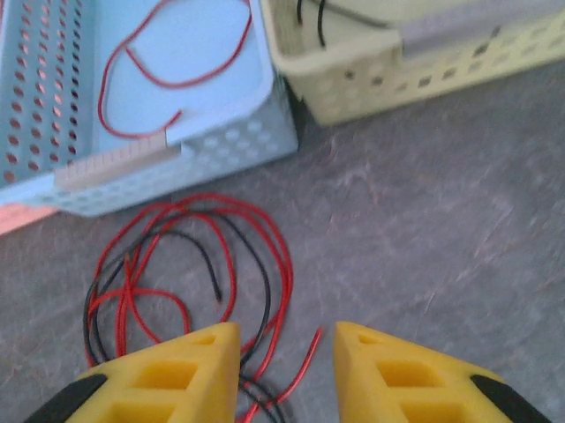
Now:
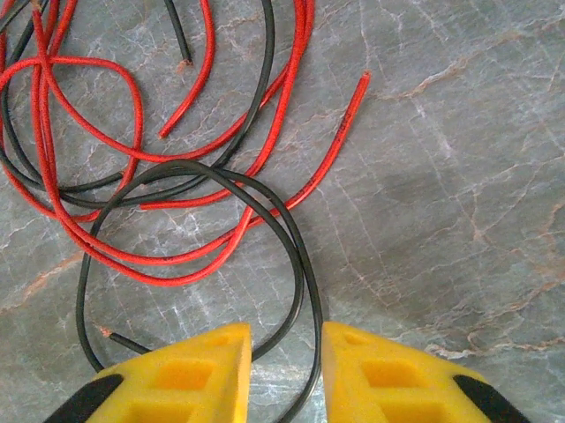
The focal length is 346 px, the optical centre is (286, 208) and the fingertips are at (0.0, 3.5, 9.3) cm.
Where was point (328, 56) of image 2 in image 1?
[300, 308]
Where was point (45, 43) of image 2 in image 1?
[129, 276]
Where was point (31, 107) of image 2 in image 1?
[113, 316]
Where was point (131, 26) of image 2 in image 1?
[184, 273]
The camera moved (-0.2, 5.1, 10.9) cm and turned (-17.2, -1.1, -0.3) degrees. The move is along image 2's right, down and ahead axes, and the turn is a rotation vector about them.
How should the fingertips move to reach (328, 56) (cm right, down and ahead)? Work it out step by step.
In image 1: (300, 308)
Lens distortion: small
Without the rotation = (300, 308) rotated by (17.2, 1.1, 0.3) degrees = (306, 202)
Shift in y = 202 - 56 = 146 px
Pixels from centre = 202 - 208 = -6 px
Depth = (focal length × move down - pixels from centre × move ahead) / shift = (346 × 5.1 - (-6) × 10.9) / 146 = (1764.6 - (-65.4)) / 146 = 1830 / 146 = 12.5 cm
Right of the camera = (x - centre x) × depth / focal length = (328 - 286) × 12.5 / 346 = 1.5 cm
Down from the camera = (y - centre y) × depth / focal length = (56 - 208) × 12.5 / 346 = -5.5 cm
Offset = (right, down, depth) - fingertips = (1.5, -5.5, 12.5) - (0.0, 3.5, 9.3) = (1.5, -9.0, 3.2) cm
If I closed now, would that point be between the fingertips? no
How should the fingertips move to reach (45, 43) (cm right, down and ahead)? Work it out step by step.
In image 1: (129, 276)
Lens distortion: small
Without the rotation = (129, 276) rotated by (17.2, 1.1, 0.3) degrees = (139, 170)
Shift in y = 170 - 43 = 127 px
Pixels from centre = 170 - 208 = -38 px
Depth = (focal length × move down - pixels from centre × move ahead) / shift = (346 × 5.1 - (-38) × 10.9) / 127 = (1764.6 - (-414.2)) / 127 = 2178.8 / 127 = 17.2 cm
Right of the camera ≈ -12.1 cm
Down from the camera ≈ -8.3 cm
Offset = (right, down, depth) - fingertips = (-12.1, -8.3, 17.2) - (0.0, 3.5, 9.3) = (-12.1, -11.8, 7.9) cm
If I closed now, would that point be between the fingertips? no
